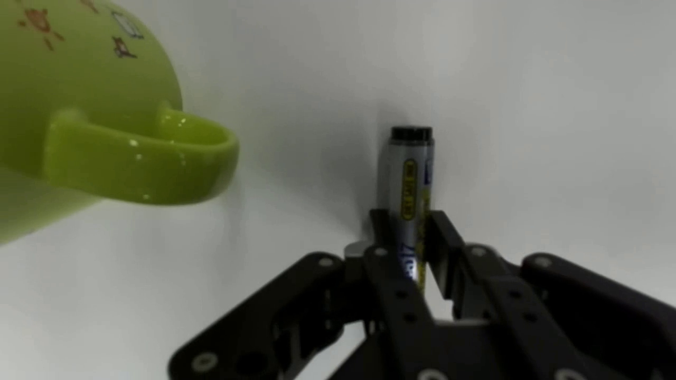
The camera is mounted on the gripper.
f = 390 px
the marker at (412, 203) distance from the spot at (375, 73) - 5.7 cm.
distance between the spot at (495, 62) and the spot at (289, 145) - 9.4 cm.
the spot at (476, 347) ↔ the spot at (378, 27) distance - 12.6 cm.
closer: the spot at (39, 25) or the marker at (412, 203) - The spot at (39, 25).
the spot at (375, 73) distance from lens - 16.4 cm.
camera-to-spot at (465, 288) distance - 12.4 cm.
distance to the spot at (289, 145) minus distance to the spot at (476, 347) - 8.2 cm.
